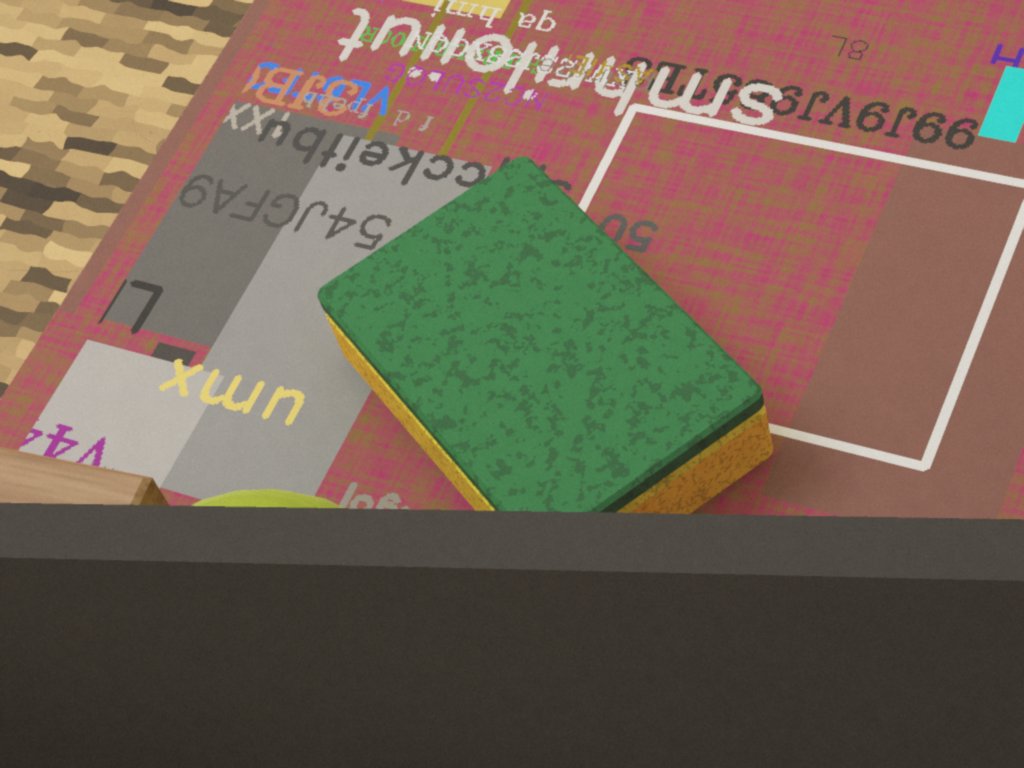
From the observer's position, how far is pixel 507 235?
512 mm

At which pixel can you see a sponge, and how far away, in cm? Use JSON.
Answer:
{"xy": [545, 359], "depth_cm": 48.9}

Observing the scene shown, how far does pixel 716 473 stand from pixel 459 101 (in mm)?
141

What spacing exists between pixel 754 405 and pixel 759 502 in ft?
0.083

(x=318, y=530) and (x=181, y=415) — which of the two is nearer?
(x=318, y=530)

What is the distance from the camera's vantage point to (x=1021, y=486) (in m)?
0.476

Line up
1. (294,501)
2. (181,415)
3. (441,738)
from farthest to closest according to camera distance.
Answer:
(181,415) > (294,501) > (441,738)

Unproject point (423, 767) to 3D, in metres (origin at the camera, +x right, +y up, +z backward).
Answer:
(-0.011, -0.047, -0.275)

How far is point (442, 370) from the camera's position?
49.3 centimetres

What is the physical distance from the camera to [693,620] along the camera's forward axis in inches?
9.21

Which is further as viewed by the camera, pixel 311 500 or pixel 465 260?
pixel 465 260

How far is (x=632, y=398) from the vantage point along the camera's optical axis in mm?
479

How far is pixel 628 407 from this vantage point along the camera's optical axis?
47.8 cm

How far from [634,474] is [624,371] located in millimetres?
27

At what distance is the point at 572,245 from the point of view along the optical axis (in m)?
0.506

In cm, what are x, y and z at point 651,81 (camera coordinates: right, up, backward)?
(3.5, 7.6, -56.4)

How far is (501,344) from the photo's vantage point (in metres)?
0.494

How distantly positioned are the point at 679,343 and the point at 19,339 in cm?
136.4
